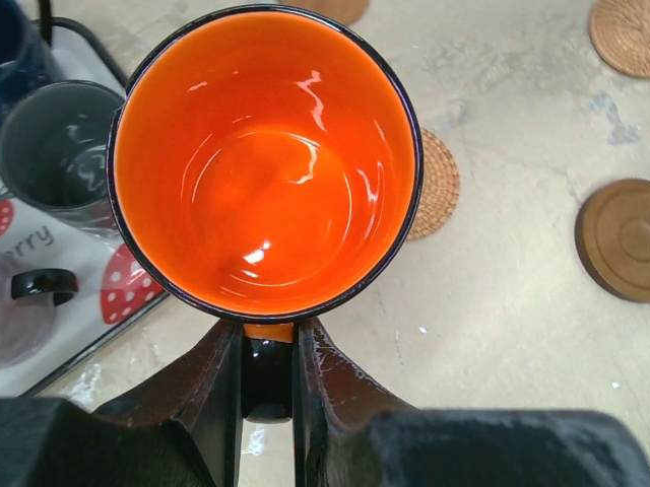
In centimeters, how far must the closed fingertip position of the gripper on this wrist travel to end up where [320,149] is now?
6.1

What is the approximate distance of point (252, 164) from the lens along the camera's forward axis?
0.150 m

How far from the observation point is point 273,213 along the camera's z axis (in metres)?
0.149

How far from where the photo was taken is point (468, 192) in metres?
0.391

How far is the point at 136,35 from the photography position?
38.3 centimetres

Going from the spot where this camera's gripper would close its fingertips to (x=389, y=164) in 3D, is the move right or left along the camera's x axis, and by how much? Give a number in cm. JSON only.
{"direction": "right", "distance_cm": 3.7}

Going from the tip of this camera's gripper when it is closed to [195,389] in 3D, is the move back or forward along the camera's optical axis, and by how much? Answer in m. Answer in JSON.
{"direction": "back", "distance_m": 0.068}

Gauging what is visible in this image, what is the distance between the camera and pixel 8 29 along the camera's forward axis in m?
0.305

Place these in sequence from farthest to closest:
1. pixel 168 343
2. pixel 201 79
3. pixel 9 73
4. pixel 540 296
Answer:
pixel 540 296
pixel 168 343
pixel 9 73
pixel 201 79

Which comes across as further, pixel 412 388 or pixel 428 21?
pixel 428 21

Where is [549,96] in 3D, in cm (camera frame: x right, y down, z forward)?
(21.0, -13.8, 42.4)

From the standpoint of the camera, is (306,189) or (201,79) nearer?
(201,79)

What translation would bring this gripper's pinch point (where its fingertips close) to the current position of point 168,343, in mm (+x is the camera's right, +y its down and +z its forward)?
(-104, 51, 183)

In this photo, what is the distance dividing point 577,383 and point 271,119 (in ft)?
1.148

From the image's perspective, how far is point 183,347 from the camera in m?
0.331

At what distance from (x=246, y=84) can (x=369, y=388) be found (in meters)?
0.100

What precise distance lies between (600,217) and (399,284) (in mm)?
188

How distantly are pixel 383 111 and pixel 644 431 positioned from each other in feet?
1.270

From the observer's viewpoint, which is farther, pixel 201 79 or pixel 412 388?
pixel 412 388

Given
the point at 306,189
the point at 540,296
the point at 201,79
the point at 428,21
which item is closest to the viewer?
the point at 201,79

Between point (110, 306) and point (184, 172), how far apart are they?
0.764ft

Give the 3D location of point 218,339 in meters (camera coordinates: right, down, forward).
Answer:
(-0.026, 0.024, 0.106)

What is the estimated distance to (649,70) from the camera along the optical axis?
43.6 centimetres

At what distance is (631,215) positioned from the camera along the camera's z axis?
398mm

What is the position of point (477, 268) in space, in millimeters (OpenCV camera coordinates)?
(128, 21, 377)

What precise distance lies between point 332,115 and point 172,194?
0.058 meters

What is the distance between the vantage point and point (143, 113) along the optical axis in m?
0.117
